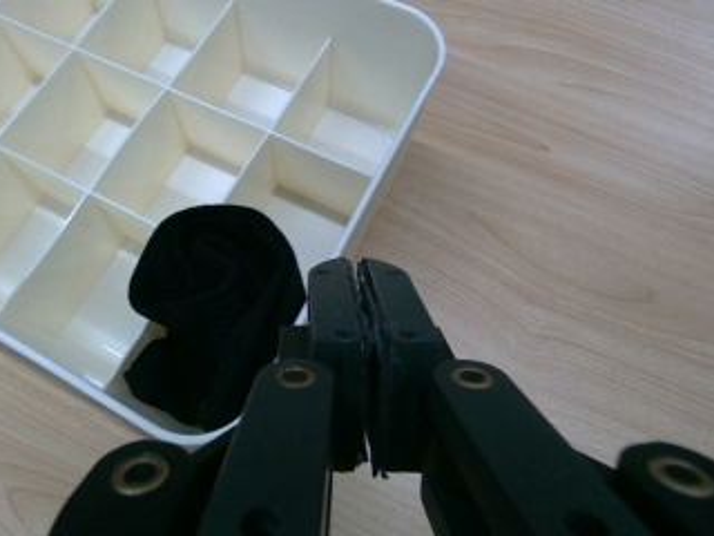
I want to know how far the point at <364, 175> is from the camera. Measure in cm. about 21.5 centimeters
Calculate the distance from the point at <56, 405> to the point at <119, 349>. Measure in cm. about 3.8 centimeters
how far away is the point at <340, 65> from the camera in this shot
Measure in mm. about 252 millimeters
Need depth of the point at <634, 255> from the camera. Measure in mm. about 262 millimeters
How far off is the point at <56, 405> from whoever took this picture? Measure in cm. about 21.8 centimeters
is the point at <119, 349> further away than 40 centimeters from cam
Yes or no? no
